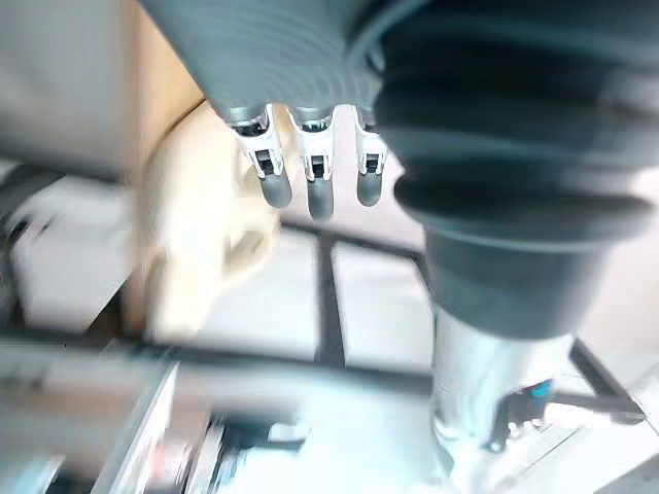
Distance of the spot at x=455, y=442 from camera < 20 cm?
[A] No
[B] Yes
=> [B]
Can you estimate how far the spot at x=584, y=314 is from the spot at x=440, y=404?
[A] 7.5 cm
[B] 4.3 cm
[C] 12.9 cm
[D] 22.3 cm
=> [B]
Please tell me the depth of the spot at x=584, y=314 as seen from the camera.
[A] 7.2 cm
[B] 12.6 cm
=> [A]
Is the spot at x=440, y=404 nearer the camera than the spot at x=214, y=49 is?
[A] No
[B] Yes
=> [A]
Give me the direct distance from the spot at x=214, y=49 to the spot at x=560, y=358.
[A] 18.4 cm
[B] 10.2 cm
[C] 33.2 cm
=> [B]
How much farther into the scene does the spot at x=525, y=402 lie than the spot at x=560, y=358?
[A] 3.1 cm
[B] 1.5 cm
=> [A]
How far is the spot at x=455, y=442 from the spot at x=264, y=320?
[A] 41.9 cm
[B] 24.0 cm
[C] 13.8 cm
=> [B]
